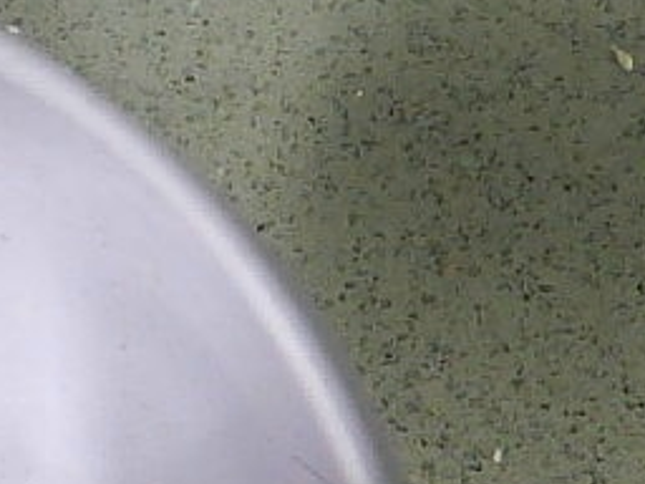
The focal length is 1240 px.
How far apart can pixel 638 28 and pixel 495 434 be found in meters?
0.125

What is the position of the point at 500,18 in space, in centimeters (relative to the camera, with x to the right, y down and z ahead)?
(5.3, -6.6, 37.1)

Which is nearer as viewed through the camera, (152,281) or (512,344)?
(152,281)

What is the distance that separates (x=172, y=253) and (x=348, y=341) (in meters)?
0.203

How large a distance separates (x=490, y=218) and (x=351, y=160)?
0.045 metres

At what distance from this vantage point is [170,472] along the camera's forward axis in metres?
0.154

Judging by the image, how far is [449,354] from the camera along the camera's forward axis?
1.113ft

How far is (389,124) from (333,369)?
0.257 metres

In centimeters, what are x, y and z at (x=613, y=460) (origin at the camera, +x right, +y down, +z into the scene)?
(7.6, 5.7, 32.0)

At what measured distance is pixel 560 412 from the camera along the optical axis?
327 mm

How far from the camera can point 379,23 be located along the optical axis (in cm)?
38.0

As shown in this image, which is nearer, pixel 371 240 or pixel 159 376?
pixel 159 376

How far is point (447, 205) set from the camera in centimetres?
35.5

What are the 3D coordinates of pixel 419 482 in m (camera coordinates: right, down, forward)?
(0.026, 0.064, 0.329)

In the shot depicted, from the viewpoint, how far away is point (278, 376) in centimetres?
14.2

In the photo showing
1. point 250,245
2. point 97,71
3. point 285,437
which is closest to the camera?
point 250,245

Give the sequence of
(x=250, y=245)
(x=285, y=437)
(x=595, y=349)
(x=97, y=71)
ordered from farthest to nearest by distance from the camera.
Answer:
(x=97, y=71) → (x=595, y=349) → (x=285, y=437) → (x=250, y=245)

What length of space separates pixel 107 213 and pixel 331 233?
0.214 meters

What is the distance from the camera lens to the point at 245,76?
38.2cm

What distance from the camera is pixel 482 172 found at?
1.167ft

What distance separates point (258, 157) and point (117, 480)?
221 mm

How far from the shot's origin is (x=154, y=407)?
15.4 centimetres
